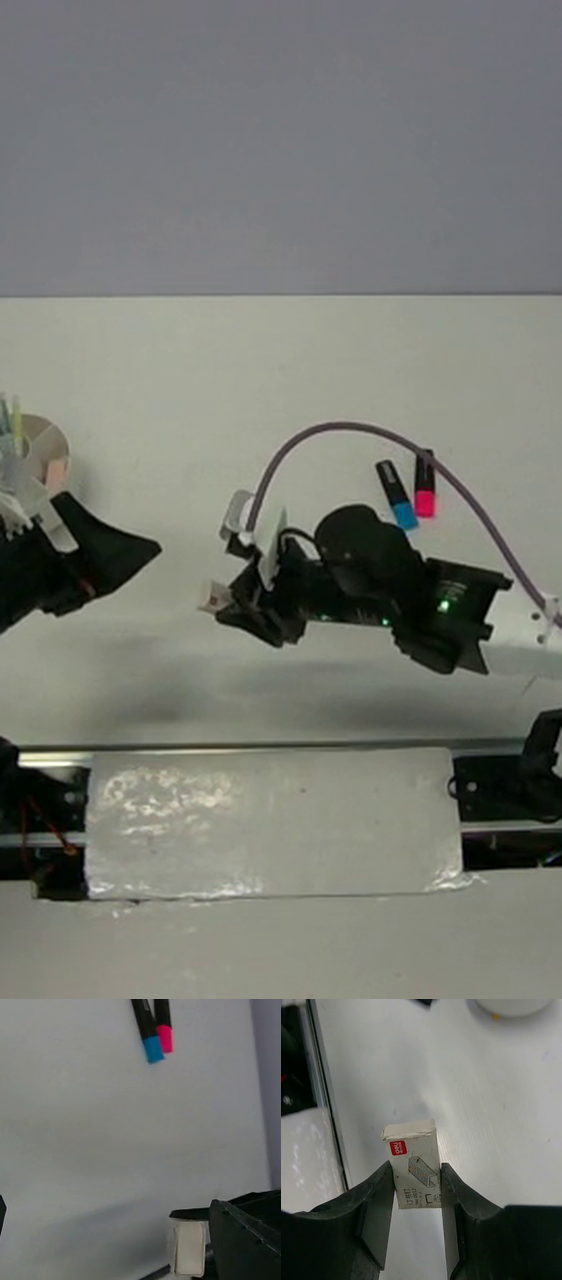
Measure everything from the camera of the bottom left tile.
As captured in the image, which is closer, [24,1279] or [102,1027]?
[24,1279]

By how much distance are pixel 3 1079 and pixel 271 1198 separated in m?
0.253

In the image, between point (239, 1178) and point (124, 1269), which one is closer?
point (124, 1269)

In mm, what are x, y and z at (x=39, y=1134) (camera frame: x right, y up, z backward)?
(-100, 5, -371)

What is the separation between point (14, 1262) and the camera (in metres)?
0.333

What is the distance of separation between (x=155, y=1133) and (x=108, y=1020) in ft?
0.510

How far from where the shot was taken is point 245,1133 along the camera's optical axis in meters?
0.735

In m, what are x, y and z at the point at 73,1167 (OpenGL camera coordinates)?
(-0.071, -0.030, -0.400)

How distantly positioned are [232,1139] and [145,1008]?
11.55 inches

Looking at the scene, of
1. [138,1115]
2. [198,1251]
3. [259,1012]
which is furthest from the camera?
[259,1012]

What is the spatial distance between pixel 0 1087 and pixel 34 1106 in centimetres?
3.9

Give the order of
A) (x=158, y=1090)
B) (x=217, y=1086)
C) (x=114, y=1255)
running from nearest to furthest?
(x=114, y=1255), (x=158, y=1090), (x=217, y=1086)

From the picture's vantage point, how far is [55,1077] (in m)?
0.395

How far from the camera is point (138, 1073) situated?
50.1 cm

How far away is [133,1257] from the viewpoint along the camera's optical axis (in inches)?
17.96

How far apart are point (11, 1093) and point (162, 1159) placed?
237mm

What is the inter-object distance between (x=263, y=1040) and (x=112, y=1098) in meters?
0.508

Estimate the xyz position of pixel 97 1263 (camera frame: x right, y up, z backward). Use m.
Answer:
(-0.048, -0.137, -0.410)

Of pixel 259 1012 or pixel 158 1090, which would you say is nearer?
pixel 158 1090

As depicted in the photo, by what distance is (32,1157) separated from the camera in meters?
0.362

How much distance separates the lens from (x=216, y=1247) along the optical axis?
136 mm

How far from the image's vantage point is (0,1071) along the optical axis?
0.346 m

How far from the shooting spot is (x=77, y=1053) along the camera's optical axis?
42.4 centimetres
